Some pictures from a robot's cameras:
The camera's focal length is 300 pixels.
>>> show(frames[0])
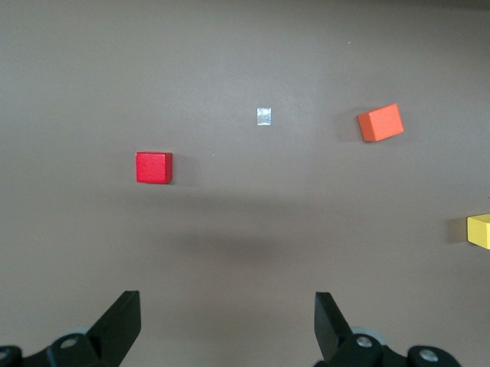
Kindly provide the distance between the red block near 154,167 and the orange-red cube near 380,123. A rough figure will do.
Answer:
0.38 meters
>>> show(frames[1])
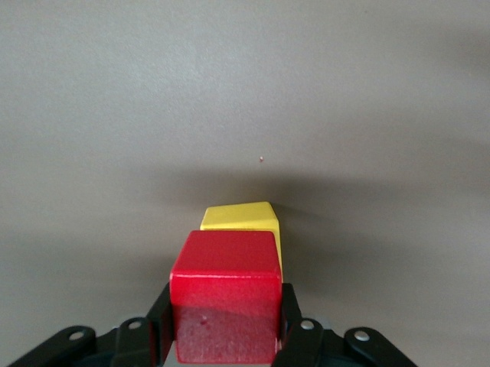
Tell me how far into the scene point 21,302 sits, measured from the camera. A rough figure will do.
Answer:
0.24 meters
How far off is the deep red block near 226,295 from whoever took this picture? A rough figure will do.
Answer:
0.14 meters
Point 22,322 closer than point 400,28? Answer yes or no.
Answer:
no
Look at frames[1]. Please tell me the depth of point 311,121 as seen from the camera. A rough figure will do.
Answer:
0.22 meters
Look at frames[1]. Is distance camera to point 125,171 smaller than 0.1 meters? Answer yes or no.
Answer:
no
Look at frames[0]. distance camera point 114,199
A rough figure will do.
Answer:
0.54 meters
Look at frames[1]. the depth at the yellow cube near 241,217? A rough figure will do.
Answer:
0.20 meters
